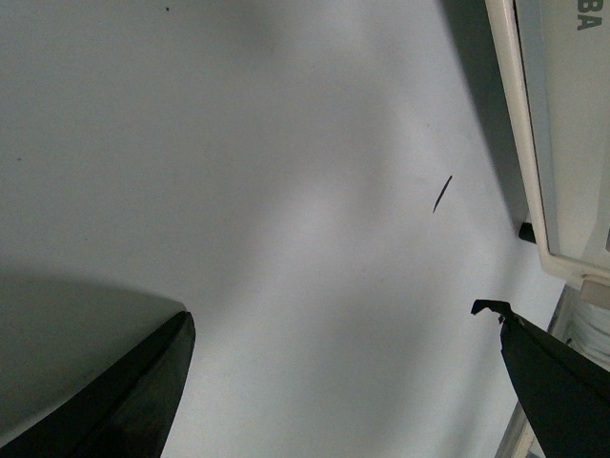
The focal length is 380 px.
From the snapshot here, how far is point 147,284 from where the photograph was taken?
9.0cm

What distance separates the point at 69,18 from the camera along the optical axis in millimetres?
66

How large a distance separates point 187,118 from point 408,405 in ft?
0.781

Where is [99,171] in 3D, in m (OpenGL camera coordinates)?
(-0.041, 0.013, -0.076)

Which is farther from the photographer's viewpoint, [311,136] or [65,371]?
[311,136]

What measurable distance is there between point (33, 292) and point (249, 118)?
0.202ft

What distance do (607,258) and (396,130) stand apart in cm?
21.4

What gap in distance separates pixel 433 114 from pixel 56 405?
0.167m

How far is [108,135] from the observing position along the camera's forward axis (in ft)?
0.248

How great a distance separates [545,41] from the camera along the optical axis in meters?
0.122

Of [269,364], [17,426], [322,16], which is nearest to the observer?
[17,426]

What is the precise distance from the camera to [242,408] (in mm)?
126

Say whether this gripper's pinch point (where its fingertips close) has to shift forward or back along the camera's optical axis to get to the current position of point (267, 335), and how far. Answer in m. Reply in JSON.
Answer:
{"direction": "forward", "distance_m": 0.024}

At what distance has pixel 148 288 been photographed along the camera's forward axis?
91mm

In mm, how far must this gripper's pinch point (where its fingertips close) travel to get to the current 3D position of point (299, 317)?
37

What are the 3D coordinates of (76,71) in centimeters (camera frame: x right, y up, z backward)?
(-4.2, 3.0, -6.9)

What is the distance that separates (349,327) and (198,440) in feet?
0.246

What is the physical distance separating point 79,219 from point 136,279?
19mm

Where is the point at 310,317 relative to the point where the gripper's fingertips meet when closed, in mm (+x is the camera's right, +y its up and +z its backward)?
(-7, -9, -39)

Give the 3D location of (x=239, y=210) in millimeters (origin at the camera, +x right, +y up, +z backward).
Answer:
(-18, 7, -104)

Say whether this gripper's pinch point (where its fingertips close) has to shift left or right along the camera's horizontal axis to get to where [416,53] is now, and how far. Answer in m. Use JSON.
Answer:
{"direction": "right", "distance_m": 0.034}

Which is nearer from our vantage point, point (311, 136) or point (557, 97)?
point (311, 136)

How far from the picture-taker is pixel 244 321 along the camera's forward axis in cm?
11.6

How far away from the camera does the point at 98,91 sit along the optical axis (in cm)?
7.2

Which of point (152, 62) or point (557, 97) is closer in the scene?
point (152, 62)

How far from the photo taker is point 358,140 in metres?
0.133

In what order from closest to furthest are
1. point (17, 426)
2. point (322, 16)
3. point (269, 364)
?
1. point (17, 426)
2. point (322, 16)
3. point (269, 364)
